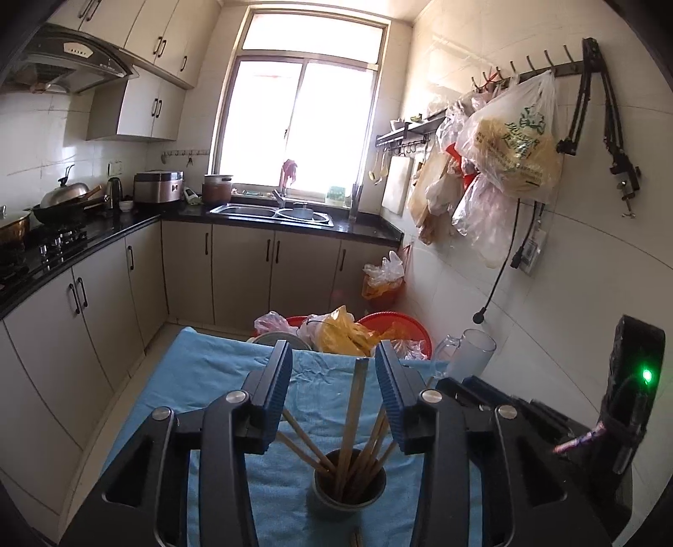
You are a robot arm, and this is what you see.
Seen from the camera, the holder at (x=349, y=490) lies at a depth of 9.3 inches.
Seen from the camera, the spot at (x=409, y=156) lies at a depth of 54.2 inches.
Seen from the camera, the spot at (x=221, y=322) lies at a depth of 62.2 inches.
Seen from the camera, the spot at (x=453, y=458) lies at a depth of 1.9 inches.
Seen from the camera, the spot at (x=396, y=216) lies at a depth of 62.0 inches.
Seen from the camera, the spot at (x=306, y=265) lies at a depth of 57.5 inches.
